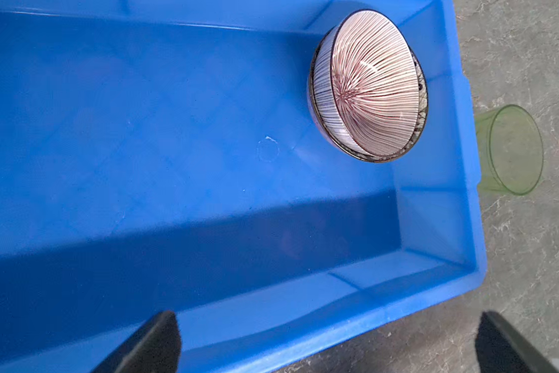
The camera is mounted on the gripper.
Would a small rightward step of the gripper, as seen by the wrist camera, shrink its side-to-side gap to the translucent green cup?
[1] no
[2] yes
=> 2
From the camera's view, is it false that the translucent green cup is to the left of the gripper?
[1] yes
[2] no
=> 1
